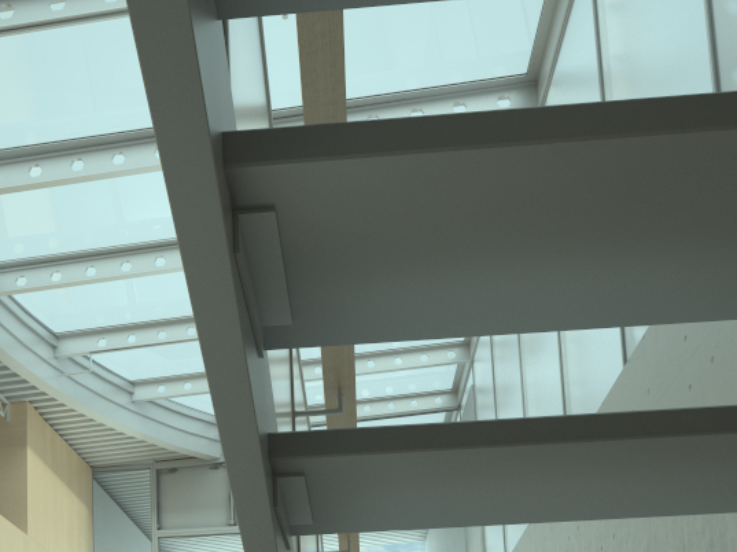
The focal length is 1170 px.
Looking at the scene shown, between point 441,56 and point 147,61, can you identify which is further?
point 441,56

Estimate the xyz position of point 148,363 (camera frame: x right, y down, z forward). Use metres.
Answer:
(-2.39, 0.90, 12.89)

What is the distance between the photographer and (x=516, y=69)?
8739 mm

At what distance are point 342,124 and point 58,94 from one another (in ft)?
23.7

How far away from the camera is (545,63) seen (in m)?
8.54

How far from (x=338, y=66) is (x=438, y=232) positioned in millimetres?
920

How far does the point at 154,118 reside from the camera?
1.10m

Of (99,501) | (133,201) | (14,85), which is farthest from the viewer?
(99,501)

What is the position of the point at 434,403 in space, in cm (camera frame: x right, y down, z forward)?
(85, 158, 1510)

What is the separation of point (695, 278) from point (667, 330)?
389 cm

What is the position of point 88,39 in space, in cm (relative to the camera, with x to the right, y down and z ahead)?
(-171, -138, 767)

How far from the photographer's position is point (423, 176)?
1.27 metres

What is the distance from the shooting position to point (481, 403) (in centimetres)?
1275

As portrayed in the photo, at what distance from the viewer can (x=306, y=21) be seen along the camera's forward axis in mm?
2170

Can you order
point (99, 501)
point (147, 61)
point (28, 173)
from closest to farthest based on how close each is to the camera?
point (147, 61), point (28, 173), point (99, 501)

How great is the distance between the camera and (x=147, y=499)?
47.9 feet

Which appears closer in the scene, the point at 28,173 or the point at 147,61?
the point at 147,61

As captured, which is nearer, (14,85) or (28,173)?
(14,85)

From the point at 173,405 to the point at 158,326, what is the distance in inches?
99.0

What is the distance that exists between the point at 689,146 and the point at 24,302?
1034 cm

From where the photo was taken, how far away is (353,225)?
1355 mm

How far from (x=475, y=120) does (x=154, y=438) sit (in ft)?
42.0

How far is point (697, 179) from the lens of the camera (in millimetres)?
1321
